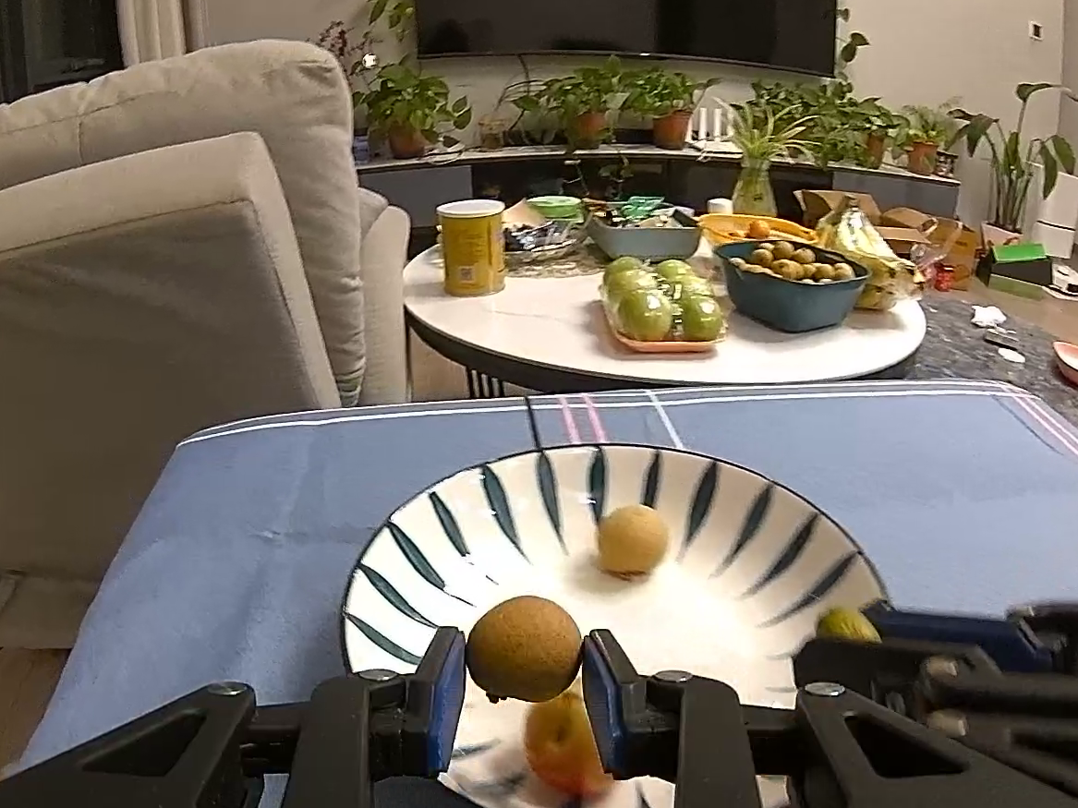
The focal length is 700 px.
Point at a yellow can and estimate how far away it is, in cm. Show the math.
Pixel: (468, 222)
Endpoints: (442, 248), (502, 247)
Apparent size = √((502 − 442)² + (248 − 247)²) = 60 px
Physical size ≈ 8.0 cm
Distance = focal length × physical size / apparent size = 700 × 8.0 / 60 = 93.3 cm
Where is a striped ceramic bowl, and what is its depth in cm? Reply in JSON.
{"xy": [756, 564], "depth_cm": 26.1}
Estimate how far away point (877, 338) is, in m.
0.781
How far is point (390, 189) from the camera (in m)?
2.196
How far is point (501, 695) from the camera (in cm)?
14.6
